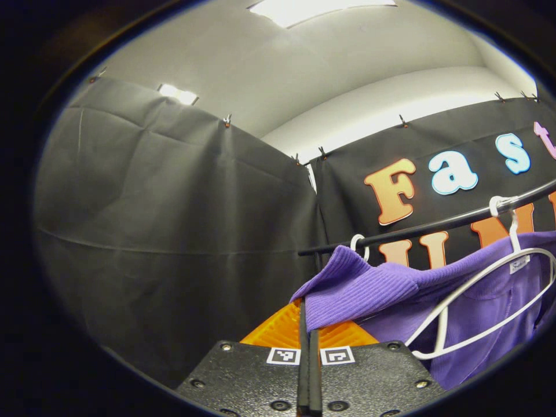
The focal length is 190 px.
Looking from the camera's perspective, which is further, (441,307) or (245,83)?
(245,83)

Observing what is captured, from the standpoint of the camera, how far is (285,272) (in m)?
0.65

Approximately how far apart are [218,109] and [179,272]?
6.563 ft

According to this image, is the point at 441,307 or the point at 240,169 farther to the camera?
the point at 240,169

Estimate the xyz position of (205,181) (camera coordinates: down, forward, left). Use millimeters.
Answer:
(-96, 554, 232)

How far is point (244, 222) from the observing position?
2.007ft

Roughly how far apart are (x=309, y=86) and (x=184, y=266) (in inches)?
81.87

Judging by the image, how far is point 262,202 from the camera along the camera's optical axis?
72.3cm

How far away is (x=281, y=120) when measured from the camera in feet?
6.90

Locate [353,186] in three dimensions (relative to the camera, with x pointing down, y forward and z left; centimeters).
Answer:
(-13.5, 90.6, -39.0)

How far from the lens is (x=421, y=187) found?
627 millimetres

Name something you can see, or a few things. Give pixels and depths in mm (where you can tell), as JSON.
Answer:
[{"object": "black rail", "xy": [438, 223], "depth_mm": 172}, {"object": "black cloth wall", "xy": [171, 219], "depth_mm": 422}, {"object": "white hanger", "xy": [483, 300]}, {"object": "pale ceiling", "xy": [311, 64]}, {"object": "purple knit garment", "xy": [357, 290], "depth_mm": 101}]

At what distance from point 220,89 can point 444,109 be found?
6.265ft

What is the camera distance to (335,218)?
95.1cm

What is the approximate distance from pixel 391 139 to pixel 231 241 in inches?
37.16

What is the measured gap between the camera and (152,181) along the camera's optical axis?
0.41 metres

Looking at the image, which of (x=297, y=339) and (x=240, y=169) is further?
(x=240, y=169)

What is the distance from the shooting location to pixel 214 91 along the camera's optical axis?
1446 mm
